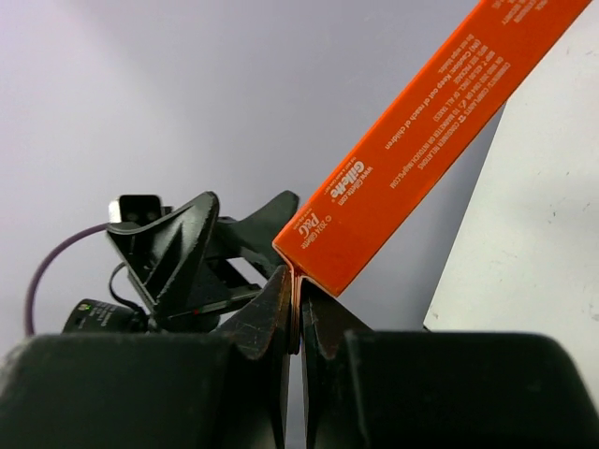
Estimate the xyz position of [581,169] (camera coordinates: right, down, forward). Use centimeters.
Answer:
(32.6, -6.1, 41.8)

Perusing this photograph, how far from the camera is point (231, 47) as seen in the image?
596 mm

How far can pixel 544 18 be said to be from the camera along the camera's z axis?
10.7 centimetres

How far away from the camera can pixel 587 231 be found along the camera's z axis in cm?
38.8

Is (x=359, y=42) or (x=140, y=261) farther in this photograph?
(x=359, y=42)

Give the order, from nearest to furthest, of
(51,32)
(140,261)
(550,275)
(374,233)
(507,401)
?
(507,401)
(374,233)
(140,261)
(550,275)
(51,32)

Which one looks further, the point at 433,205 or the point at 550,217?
the point at 433,205

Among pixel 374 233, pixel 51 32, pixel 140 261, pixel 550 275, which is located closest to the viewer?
pixel 374 233

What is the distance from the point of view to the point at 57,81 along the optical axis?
1.927 ft

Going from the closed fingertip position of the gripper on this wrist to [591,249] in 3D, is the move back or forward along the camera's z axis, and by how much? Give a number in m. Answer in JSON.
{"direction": "forward", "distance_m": 0.229}

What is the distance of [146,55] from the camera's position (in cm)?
59.1

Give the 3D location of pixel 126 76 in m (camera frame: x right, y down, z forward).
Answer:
(-0.277, -0.238, 0.593)

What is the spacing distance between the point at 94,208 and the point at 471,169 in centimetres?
65.8

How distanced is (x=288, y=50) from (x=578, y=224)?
477 mm

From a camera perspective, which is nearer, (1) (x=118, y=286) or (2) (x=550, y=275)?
(2) (x=550, y=275)

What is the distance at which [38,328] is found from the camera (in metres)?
0.624

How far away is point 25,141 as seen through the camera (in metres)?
0.590

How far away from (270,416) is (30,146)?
0.694 m

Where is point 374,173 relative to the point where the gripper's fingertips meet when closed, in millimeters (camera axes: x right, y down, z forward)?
(25, -33, -44)

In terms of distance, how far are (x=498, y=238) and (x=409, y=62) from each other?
0.327m

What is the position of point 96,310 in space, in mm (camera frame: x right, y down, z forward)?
(-175, 76, 319)

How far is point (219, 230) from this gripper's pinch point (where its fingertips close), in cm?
20.0

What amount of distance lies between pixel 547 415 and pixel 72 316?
1.181ft

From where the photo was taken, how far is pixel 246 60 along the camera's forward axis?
0.600 meters

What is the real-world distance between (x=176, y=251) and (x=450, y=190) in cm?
55.8

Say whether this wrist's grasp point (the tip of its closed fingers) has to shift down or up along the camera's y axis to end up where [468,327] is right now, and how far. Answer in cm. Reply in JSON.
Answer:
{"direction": "down", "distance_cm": 13.2}

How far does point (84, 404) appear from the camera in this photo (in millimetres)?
30
